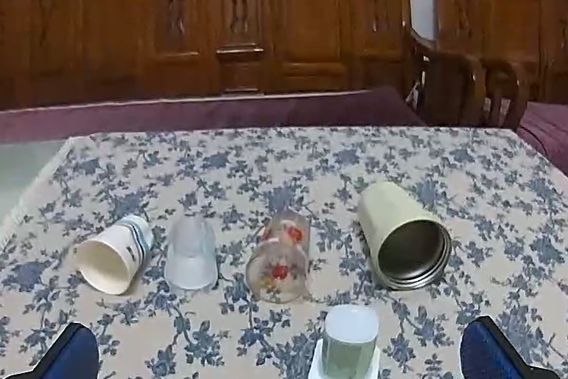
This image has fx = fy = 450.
Query: Would rotating the camera to the left push the white paper cup further from the centre of view?
Result: no
Query: If you covered the left half of this photo with your hand, would most of the white paper cup still be visible?
Result: no
